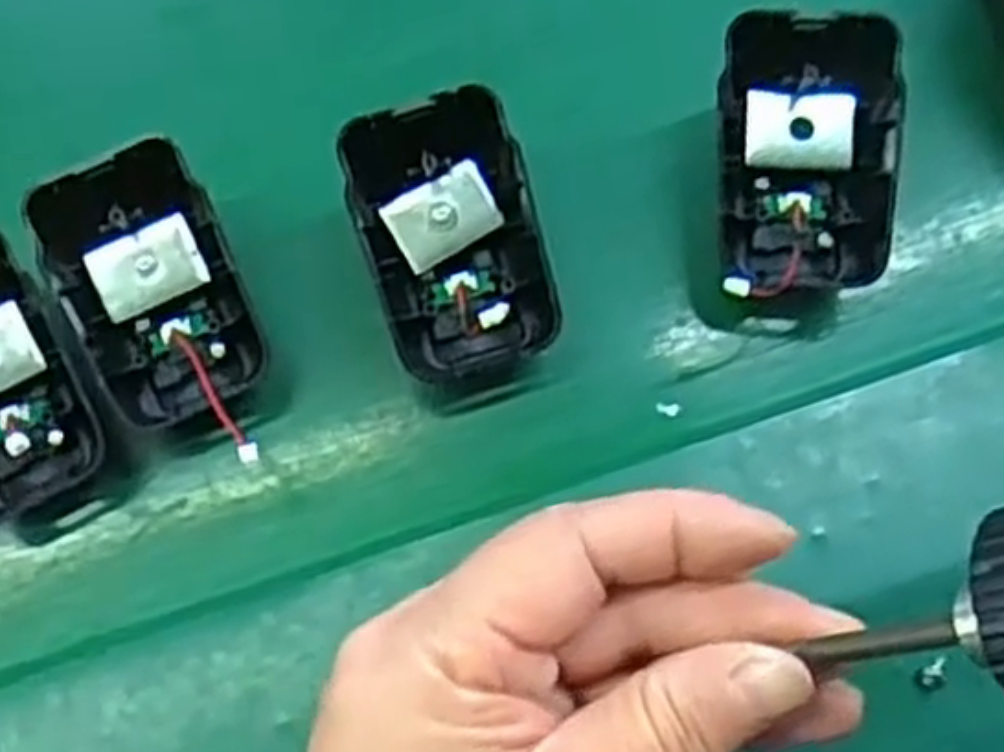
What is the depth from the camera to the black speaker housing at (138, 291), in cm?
32.8
